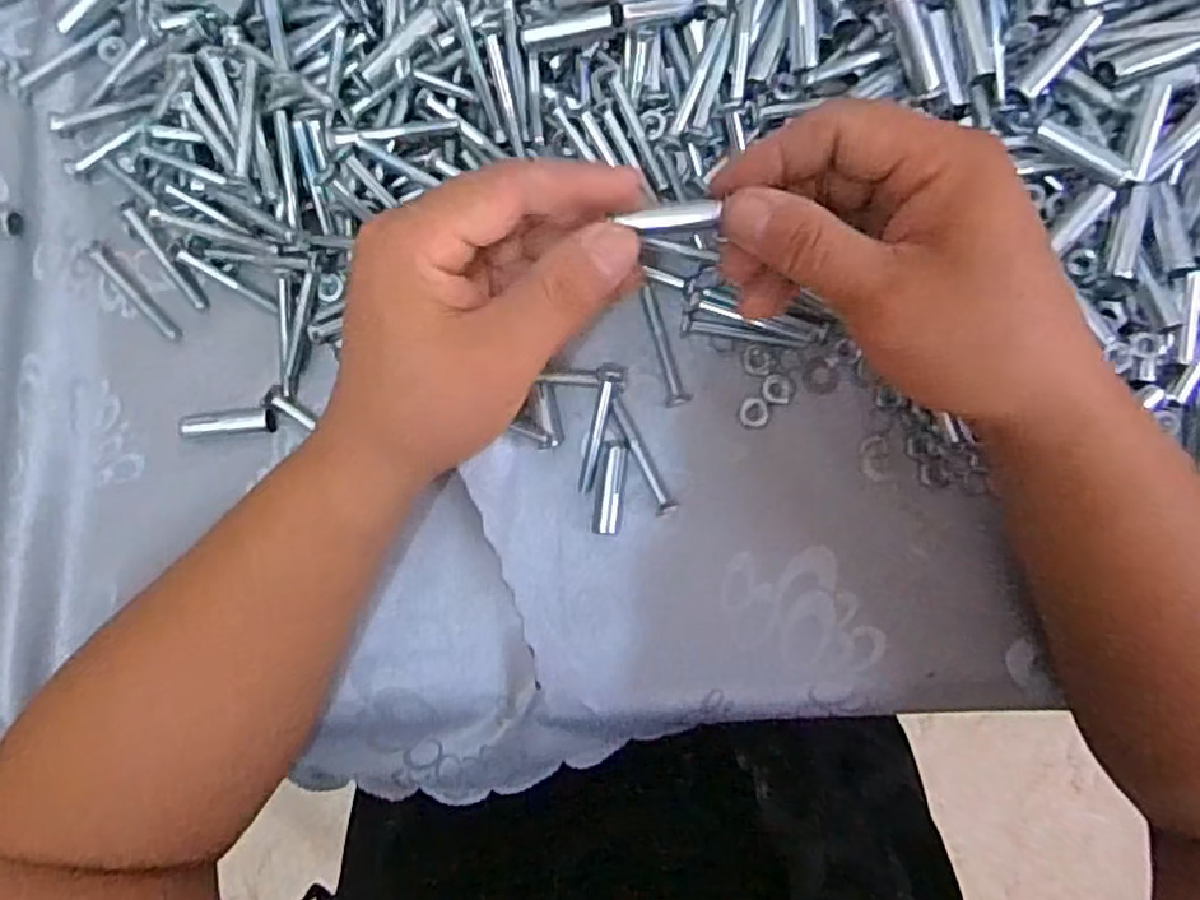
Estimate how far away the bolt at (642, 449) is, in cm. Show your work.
Edge pixels: (614, 399), (669, 510)
Physical size ≈ 5.5 cm
Apparent size = √((669 − 614)² + (510 − 399)²) = 124 px
Focal length ≈ 810 px
Depth = focal length × physical size / apparent size = 810 × 5.5 / 124 = 35.9 cm
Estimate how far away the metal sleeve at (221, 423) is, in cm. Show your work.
Edge pixels: (178, 425), (276, 419)
Physical size ≈ 4.4 cm
Apparent size = √((276 − 178)² + (425 − 419)²) = 98 px
Depth = focal length × physical size / apparent size = 810 × 4.4 / 98 = 36.4 cm
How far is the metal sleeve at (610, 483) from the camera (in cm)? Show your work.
Edge pixels: (616, 443), (605, 535)
Physical size ≈ 4.1 cm
Apparent size = √((616 − 605)² + (535 − 443)²) = 93 px
Depth = focal length × physical size / apparent size = 810 × 4.1 / 93 = 35.7 cm
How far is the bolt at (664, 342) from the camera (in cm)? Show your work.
Edge pixels: (641, 287), (680, 404)
Physical size ≈ 5.5 cm
Apparent size = √((680 − 641)² + (404 − 287)²) = 123 px
Depth = focal length × physical size / apparent size = 810 × 5.5 / 123 = 36.2 cm
